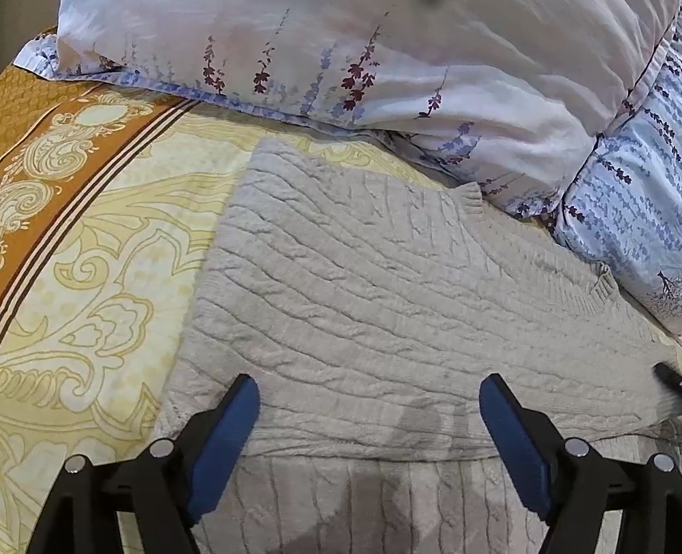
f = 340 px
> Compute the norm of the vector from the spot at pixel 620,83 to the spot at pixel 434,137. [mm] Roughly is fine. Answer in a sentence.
The straight-line distance between the spot at pixel 620,83 and the spot at pixel 434,137 is 199 mm.
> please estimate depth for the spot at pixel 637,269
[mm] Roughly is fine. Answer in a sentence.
The spot at pixel 637,269 lies at roughly 262 mm from the camera.
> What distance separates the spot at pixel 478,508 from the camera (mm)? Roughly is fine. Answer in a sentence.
The spot at pixel 478,508 sits 117 mm from the camera.
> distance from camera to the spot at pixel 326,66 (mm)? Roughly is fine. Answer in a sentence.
From where the picture was taken, the spot at pixel 326,66 is about 188 mm away.
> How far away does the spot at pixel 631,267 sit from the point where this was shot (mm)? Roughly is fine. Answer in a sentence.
The image puts the spot at pixel 631,267 at a depth of 263 mm.
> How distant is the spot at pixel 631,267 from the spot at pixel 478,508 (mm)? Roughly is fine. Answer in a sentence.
distance from the spot at pixel 478,508 to the spot at pixel 631,267 is roughly 314 mm
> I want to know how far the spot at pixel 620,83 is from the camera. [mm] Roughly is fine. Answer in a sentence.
The depth at the spot at pixel 620,83 is 187 mm.
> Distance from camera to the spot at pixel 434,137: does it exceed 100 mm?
yes
